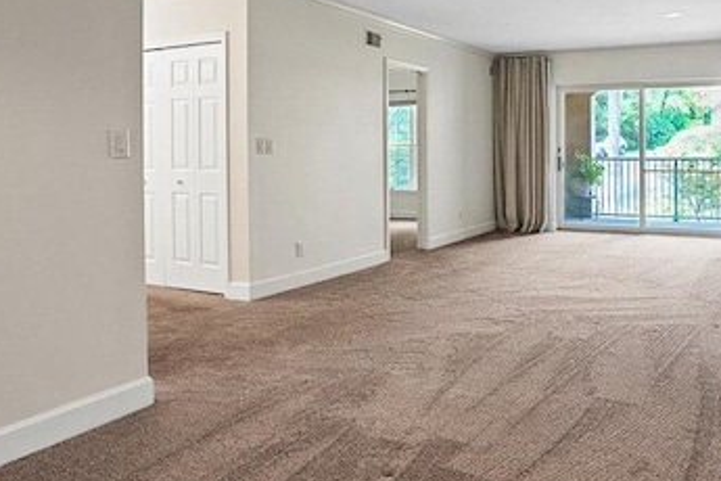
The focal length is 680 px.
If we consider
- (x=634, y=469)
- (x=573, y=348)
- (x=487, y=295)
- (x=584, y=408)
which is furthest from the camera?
(x=487, y=295)

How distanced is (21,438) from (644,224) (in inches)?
292

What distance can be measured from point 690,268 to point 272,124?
3891mm

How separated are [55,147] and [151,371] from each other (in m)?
1.35

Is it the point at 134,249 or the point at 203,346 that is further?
the point at 203,346

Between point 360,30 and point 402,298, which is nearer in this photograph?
point 402,298

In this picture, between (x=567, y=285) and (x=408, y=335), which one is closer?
(x=408, y=335)

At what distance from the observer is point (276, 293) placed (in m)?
5.45

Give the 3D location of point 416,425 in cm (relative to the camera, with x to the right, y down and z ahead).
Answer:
(24, 73, 276)

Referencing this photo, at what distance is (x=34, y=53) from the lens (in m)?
2.72

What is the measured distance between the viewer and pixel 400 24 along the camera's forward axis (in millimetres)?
6743

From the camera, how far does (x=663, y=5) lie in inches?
222

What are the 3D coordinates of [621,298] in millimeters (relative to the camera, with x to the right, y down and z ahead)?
(1935, 429, 4812)

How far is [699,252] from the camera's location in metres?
6.73

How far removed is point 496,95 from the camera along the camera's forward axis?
8827 mm

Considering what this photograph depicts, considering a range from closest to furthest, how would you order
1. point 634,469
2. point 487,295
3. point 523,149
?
point 634,469, point 487,295, point 523,149

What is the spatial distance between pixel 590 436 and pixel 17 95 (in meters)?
2.48

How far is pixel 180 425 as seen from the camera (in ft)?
9.73

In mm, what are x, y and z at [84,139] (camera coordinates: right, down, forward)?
(-1087, -420, 2931)

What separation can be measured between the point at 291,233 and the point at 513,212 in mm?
4099

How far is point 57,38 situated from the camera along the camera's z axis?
2.79 m

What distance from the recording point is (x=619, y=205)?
864 cm

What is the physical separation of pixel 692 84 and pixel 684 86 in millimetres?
120
